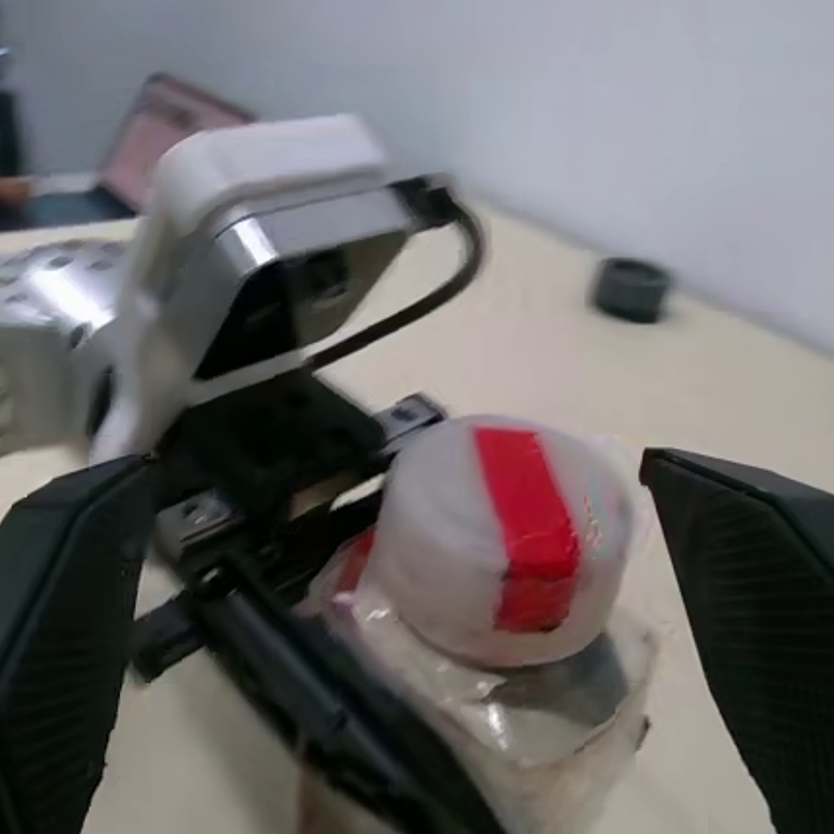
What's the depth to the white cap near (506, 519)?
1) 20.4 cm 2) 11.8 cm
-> 2)
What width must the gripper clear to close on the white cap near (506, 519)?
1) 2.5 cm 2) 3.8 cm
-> 2)
